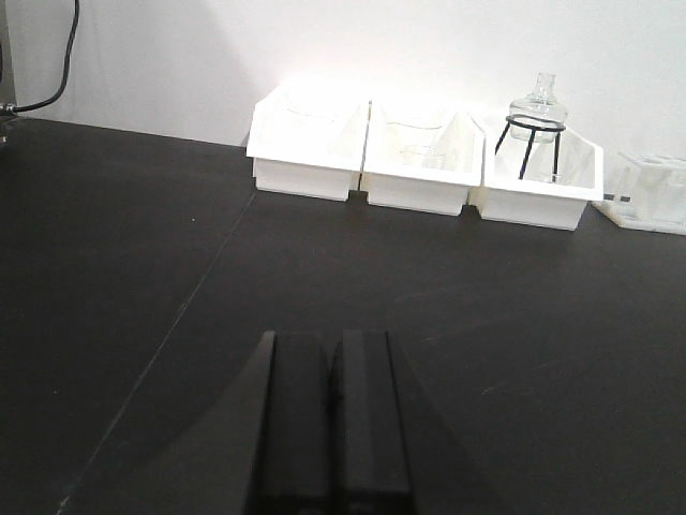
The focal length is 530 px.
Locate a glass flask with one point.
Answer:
(540, 104)

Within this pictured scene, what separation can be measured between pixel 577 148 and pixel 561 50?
18.1 centimetres

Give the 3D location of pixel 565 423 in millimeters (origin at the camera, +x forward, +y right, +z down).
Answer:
(384, 169, 134)

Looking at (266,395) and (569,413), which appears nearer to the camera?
(266,395)

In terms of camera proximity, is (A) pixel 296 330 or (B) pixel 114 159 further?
(B) pixel 114 159

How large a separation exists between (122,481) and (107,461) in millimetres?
25

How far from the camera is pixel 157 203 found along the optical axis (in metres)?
0.668

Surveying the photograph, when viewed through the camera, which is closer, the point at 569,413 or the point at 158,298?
the point at 569,413

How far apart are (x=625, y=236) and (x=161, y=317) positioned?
0.621 m

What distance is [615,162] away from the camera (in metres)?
0.893

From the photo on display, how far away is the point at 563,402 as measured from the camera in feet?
1.328

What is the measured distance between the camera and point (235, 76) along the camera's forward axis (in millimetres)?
893

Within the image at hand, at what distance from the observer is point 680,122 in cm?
87.7

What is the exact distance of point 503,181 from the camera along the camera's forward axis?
69.8 cm

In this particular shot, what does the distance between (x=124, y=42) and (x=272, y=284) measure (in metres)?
0.588

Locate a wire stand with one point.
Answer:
(533,124)

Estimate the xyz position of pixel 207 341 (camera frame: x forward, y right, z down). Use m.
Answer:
(0.424, -0.097, 0.084)

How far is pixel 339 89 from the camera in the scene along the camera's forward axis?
893mm

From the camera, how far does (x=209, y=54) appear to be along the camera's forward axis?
880 millimetres
